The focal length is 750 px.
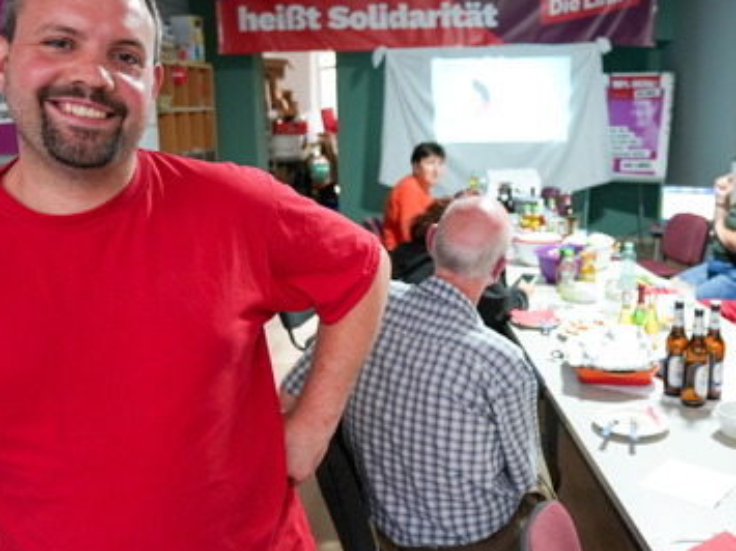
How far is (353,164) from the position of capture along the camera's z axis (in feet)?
24.6

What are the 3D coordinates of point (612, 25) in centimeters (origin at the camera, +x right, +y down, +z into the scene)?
(222, -225, 648)

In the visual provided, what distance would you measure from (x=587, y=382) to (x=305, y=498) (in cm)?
150

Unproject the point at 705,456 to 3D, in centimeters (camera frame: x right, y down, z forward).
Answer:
(79, 42, 167)

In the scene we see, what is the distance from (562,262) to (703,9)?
425 centimetres

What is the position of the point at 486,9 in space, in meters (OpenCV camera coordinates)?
(1.06, -2.35, 6.48)

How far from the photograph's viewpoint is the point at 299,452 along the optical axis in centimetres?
121

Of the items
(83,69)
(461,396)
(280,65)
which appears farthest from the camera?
(280,65)

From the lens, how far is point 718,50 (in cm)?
592

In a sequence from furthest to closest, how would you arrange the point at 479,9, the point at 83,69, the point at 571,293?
the point at 479,9 → the point at 571,293 → the point at 83,69

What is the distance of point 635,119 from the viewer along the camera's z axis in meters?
6.89

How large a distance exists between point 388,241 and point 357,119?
2.63 m

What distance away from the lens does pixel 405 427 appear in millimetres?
1718

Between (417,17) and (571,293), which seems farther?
(417,17)

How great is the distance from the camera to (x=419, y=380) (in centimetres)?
168

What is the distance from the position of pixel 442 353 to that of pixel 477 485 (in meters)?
0.32

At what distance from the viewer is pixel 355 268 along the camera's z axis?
3.81 ft

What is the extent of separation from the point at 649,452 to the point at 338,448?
2.39 ft

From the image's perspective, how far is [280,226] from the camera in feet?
3.65

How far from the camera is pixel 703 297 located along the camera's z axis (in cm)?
364

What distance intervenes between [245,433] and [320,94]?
10946 millimetres

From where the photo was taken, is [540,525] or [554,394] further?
[554,394]
